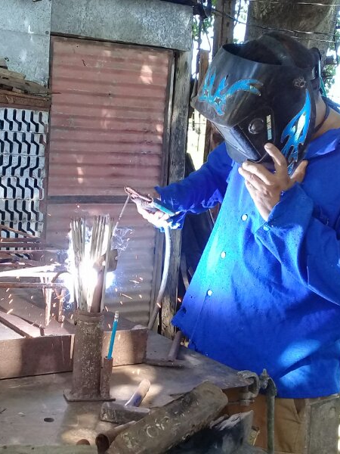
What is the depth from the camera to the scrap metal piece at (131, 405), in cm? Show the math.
Edge pixels: (99, 416), (150, 385)
Actual span across the line of sight ≈ 20.6 cm
Span in the image = √((150 - 99)² + (416 - 385)²) = 60 px
Focal length ≈ 630 px
Distance = focal length × actual span / span in the image = 630 × 20.6 / 60 = 216.3 cm
